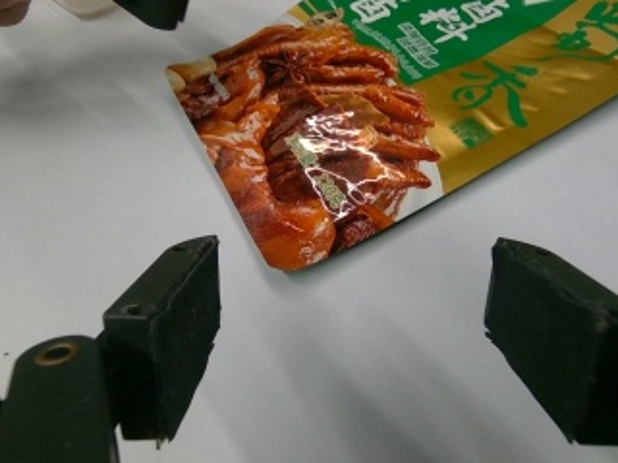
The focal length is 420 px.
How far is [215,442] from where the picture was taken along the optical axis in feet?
0.42

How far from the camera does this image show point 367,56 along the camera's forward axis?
0.683 feet

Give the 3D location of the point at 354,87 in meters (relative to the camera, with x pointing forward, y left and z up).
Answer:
(0.196, -0.021, 0.067)

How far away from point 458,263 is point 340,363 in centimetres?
5.4

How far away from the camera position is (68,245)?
189 millimetres

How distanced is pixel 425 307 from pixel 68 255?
0.15 metres

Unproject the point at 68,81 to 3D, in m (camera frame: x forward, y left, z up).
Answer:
(0.278, 0.159, 0.099)

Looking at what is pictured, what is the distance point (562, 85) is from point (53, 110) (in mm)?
282

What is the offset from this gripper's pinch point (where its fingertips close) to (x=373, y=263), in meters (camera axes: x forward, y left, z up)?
(0.041, -0.014, -0.005)

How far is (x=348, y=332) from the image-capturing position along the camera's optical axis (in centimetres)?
14.0

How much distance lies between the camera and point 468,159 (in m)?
0.17

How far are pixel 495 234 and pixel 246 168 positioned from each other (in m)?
0.10

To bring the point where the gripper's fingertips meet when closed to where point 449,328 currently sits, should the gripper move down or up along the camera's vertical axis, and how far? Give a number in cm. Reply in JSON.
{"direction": "down", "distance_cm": 2.5}

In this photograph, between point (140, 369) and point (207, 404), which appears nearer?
point (140, 369)

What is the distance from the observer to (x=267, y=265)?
0.531ft

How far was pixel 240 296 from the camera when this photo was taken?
156mm

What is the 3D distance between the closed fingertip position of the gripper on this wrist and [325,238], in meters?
0.04

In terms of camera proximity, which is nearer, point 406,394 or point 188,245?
point 188,245

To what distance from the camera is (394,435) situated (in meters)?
0.12

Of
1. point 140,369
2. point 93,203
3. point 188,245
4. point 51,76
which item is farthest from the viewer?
point 51,76

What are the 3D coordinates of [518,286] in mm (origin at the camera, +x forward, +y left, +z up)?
(83, -42, -11)

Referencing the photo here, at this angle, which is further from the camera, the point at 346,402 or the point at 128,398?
the point at 346,402

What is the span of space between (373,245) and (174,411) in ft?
0.33

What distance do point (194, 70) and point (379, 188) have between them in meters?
0.14

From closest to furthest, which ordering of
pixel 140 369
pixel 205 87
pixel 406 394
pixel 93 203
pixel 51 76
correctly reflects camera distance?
pixel 140 369
pixel 406 394
pixel 93 203
pixel 205 87
pixel 51 76

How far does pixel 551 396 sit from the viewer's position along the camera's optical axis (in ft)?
0.24

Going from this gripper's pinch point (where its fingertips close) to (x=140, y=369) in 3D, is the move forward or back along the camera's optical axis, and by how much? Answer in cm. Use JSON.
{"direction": "back", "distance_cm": 4.7}
